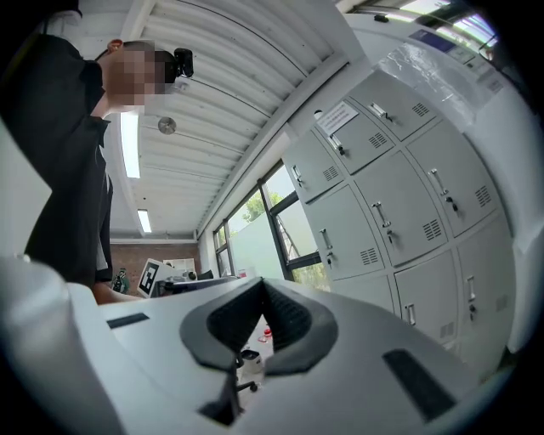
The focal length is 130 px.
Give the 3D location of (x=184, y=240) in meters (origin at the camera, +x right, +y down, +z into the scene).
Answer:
(-2.789, 0.827, 3.875)

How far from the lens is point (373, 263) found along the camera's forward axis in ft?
1.485

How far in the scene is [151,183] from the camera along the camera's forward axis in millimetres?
1841

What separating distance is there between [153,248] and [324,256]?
15.551ft

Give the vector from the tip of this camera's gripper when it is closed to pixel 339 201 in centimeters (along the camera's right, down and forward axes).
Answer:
(36.6, -12.6, 48.7)

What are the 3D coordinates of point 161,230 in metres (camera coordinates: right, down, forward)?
(-3.360, 0.456, 3.415)

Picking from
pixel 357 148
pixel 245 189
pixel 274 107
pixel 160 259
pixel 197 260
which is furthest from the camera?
pixel 197 260

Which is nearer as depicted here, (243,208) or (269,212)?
(269,212)

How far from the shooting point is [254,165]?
1985mm

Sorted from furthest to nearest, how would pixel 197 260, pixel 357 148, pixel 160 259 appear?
pixel 197 260, pixel 160 259, pixel 357 148

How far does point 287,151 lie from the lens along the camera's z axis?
85.8 centimetres

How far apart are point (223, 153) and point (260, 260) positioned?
1.906m

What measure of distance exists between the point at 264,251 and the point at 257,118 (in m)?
2.036

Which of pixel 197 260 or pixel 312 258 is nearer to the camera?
pixel 312 258

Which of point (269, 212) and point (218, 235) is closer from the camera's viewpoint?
point (269, 212)

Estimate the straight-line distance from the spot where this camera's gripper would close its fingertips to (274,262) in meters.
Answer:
1.943

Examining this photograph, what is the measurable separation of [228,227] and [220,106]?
8.713 ft

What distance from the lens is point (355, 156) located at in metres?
0.528

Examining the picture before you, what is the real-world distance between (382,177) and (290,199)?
133.0 cm

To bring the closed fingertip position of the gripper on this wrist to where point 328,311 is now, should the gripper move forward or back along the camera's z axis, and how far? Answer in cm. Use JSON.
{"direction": "back", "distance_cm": 5.0}

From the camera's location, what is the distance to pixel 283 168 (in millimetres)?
1966

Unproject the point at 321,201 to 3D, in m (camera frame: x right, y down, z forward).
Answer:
(0.294, -0.079, 0.668)

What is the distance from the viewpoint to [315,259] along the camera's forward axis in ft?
4.718

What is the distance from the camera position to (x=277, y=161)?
1.982 metres

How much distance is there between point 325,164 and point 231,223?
111.64 inches

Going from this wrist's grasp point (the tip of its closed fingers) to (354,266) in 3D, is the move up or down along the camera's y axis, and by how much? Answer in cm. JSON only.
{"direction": "down", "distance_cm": 18.2}

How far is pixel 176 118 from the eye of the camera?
1146 mm
